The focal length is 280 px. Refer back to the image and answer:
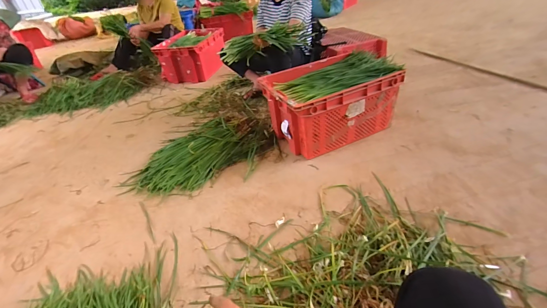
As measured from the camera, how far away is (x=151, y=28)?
2437 mm

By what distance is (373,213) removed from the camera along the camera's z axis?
1008mm

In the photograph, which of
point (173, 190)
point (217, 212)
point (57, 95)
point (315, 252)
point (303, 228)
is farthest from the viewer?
point (57, 95)

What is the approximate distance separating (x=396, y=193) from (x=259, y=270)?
583 millimetres

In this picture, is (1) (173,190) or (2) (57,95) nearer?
(1) (173,190)

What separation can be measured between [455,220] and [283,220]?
0.583 m

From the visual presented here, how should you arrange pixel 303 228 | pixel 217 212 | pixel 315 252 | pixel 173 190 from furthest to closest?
pixel 173 190 > pixel 217 212 > pixel 303 228 > pixel 315 252

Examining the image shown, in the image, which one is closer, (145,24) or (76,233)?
(76,233)

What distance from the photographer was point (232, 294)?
2.726 ft

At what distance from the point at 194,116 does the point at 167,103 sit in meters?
0.332

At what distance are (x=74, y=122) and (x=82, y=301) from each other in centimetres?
152.1

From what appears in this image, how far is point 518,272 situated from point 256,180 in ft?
3.007

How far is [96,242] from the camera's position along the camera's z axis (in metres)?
1.057

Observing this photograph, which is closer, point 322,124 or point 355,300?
point 355,300

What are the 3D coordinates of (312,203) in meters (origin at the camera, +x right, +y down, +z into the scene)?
(0.151, 0.193, 1.087)

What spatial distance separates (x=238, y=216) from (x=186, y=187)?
0.306 m

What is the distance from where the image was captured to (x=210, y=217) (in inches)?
42.99

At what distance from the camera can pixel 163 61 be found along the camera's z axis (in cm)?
219.5

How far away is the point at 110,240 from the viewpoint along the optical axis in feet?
3.462

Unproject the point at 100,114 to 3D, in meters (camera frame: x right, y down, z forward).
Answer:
(-1.205, -0.277, 1.953)

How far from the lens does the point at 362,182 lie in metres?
1.140

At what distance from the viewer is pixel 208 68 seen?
2272 millimetres

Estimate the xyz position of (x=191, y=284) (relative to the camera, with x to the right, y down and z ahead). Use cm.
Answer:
(-25.4, 40.6, 87.0)
